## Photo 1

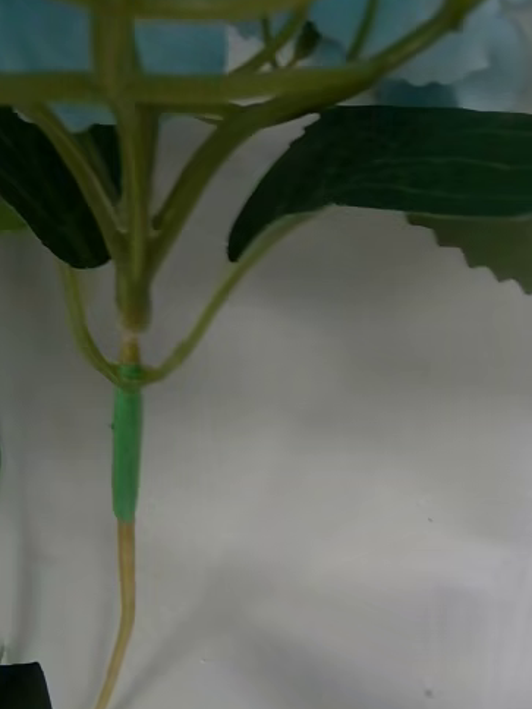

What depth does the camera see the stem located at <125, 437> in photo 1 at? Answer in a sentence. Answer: The stem located at <125, 437> in photo 1 sits 14.7 cm from the camera.
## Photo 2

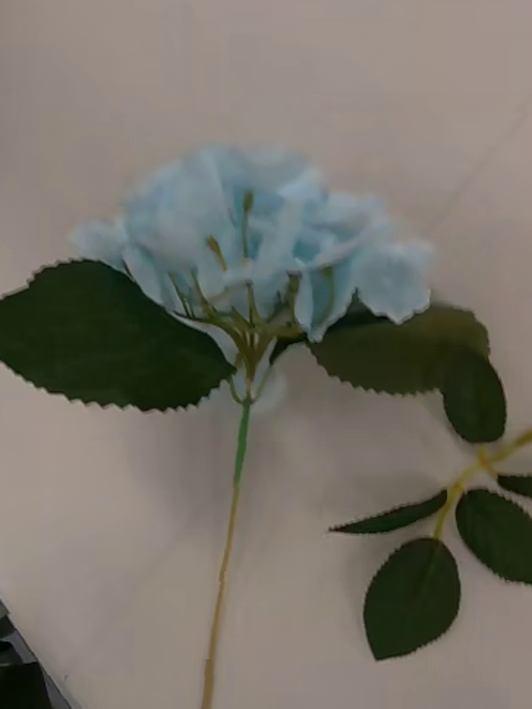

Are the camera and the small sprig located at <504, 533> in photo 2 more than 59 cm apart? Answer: No.
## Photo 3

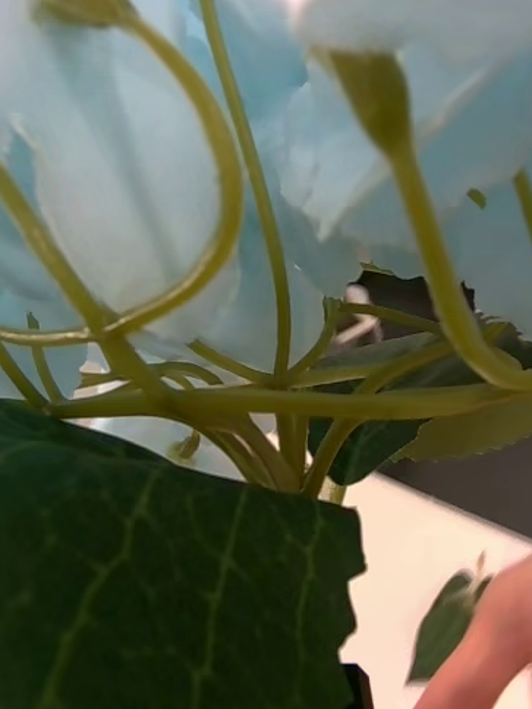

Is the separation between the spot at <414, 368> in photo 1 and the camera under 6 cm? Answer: No.
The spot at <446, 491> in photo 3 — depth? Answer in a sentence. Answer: The spot at <446, 491> in photo 3 has a depth from the camera of 56.3 cm.
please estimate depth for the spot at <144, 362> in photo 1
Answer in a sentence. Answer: Looking through the camera, the spot at <144, 362> in photo 1 is about 14.0 cm away.
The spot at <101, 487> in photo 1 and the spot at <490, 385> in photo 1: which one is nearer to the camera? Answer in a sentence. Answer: Depth-wise, of the spot at <101, 487> in photo 1 and the spot at <490, 385> in photo 1, the nearer is the spot at <490, 385> in photo 1.
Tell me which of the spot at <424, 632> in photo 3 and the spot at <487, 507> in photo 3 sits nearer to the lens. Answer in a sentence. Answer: Looking at the spot at <424, 632> in photo 3 and the spot at <487, 507> in photo 3, what sits nearer the lens is the spot at <424, 632> in photo 3.
